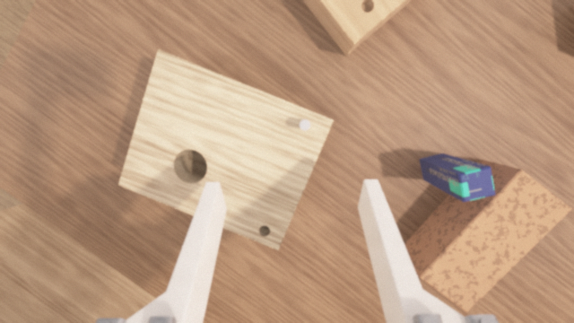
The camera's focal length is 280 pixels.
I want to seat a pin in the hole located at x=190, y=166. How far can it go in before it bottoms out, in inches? 1.2
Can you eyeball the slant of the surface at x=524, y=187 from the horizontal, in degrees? 0
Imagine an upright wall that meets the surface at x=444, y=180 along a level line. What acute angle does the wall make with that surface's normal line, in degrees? 90
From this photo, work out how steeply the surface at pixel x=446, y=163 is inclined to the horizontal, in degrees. 90
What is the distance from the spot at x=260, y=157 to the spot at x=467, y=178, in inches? 4.6
